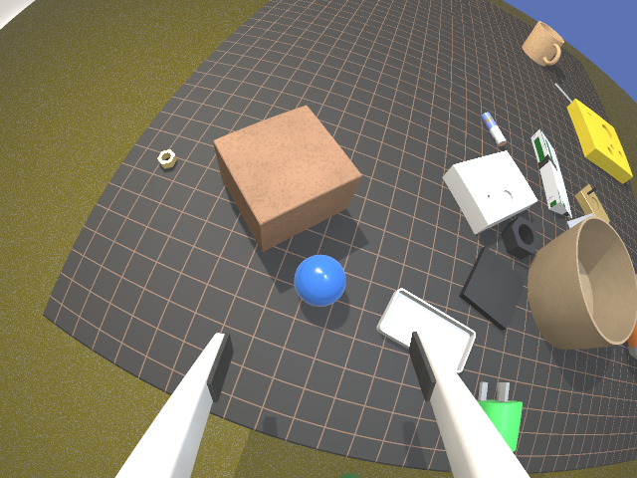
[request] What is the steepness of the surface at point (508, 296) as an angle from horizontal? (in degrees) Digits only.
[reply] 0
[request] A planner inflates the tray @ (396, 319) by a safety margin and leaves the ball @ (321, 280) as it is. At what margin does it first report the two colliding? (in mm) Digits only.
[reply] 42
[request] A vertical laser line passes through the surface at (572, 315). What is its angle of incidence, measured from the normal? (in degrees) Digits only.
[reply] 88
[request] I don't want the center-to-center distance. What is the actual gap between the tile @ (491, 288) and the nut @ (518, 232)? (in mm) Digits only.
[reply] 19
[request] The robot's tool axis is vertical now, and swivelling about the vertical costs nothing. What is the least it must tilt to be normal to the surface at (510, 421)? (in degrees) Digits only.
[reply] 2
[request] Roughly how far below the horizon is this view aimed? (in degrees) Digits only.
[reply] 67
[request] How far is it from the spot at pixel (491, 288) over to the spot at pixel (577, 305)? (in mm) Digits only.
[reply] 90
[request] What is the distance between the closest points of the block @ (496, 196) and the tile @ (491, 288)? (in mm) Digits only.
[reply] 16
